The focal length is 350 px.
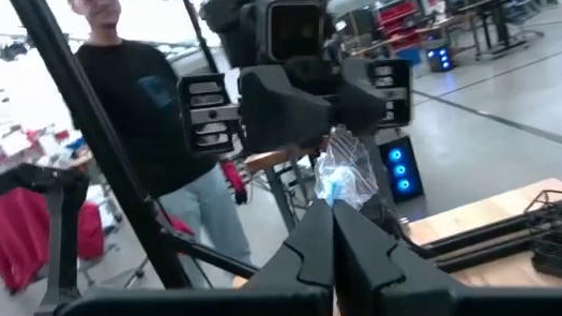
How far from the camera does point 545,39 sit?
4.951 metres

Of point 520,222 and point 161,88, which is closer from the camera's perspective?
point 520,222

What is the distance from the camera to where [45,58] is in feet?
1.737

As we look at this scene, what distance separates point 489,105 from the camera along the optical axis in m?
3.641

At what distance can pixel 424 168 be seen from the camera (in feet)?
9.591

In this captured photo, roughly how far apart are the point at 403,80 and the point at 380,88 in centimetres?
1.9

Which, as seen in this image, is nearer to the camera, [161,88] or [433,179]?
[161,88]

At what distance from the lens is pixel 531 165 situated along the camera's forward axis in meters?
2.319

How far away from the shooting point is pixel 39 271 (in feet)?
8.014

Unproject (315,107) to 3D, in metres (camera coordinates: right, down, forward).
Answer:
(0.019, -0.028, 0.191)

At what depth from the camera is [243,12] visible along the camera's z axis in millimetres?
308

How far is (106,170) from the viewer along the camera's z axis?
0.572 m

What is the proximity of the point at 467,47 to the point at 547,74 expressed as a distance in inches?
61.37

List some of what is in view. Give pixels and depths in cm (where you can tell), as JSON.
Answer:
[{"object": "standing person", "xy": [125, 85], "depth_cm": 111.5}, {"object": "crinkled clear wrapper", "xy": [342, 175]}]

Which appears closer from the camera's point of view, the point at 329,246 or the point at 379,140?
the point at 329,246

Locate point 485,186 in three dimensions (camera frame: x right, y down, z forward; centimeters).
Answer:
(140.2, 19.8, 230.0)

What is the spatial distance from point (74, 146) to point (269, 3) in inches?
195.80

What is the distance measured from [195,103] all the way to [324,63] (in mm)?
106
